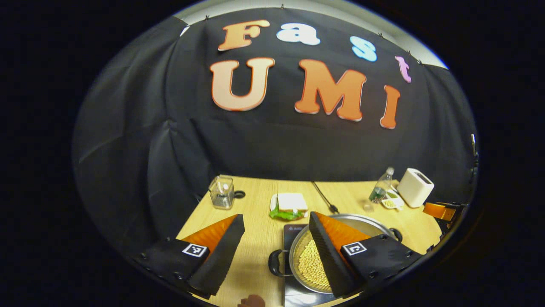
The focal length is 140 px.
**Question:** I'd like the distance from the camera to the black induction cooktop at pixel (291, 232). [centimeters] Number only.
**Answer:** 41.1

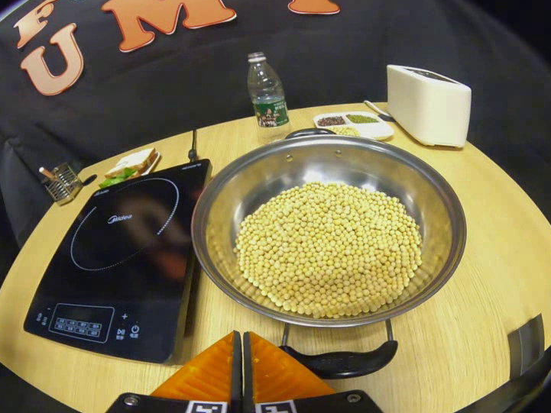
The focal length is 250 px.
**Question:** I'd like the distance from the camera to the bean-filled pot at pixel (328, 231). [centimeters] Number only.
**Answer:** 24.9

